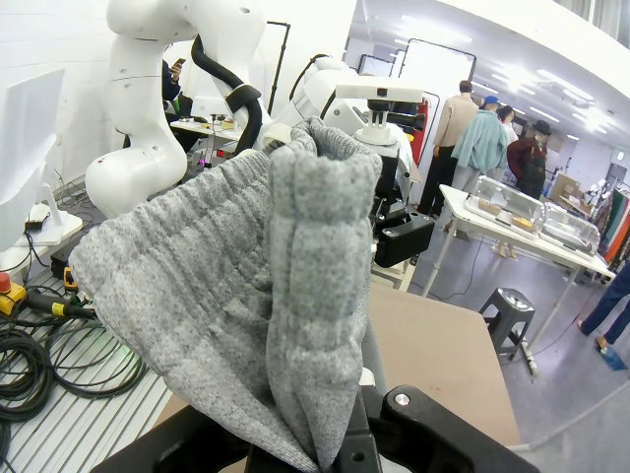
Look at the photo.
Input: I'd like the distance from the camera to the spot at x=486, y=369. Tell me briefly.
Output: Somewhere near 66 cm.
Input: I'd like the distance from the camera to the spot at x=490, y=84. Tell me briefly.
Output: Somewhere near 517 cm.
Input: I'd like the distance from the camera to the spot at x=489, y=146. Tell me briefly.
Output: Somewhere near 338 cm.
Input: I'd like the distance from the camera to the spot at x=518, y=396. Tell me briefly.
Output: Somewhere near 177 cm.
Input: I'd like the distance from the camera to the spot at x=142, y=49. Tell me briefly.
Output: Somewhere near 56 cm.
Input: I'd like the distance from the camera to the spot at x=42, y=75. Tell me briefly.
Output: Somewhere near 61 cm.
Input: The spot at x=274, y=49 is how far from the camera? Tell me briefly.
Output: Depth: 228 cm.
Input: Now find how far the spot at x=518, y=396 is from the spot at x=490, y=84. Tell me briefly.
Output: About 533 cm.
